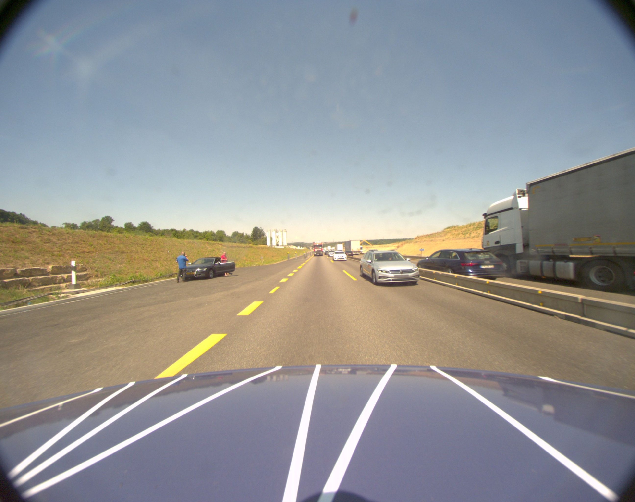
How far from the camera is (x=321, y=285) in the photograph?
1053cm

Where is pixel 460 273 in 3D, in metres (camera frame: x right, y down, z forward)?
(5.57, 0.77, 8.74)

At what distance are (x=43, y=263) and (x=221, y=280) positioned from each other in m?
7.78

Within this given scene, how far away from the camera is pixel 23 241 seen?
1086 centimetres

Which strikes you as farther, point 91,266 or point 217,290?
point 91,266

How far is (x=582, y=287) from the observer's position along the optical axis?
808 centimetres

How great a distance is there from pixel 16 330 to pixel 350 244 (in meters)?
57.6

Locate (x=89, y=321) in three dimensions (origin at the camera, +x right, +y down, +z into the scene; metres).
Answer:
(-6.17, 1.83, 5.99)

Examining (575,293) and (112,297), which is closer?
(575,293)

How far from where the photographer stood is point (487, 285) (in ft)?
21.0

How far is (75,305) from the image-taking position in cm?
825

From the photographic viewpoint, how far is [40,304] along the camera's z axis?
8036 mm

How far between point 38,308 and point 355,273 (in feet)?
46.9

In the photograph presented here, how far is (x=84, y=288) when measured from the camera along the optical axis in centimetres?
1094

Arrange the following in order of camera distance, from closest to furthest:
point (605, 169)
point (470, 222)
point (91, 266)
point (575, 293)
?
1. point (605, 169)
2. point (575, 293)
3. point (91, 266)
4. point (470, 222)

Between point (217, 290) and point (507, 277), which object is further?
point (217, 290)

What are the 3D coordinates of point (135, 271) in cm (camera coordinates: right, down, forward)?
(-1154, 115, 1405)

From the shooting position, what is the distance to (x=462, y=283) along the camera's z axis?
7458 mm

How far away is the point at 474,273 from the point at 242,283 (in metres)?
10.9

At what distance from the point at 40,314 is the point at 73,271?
5.47 meters

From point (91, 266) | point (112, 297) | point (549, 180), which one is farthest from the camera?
point (91, 266)

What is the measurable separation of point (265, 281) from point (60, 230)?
1278 centimetres

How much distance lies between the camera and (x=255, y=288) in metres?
10.3
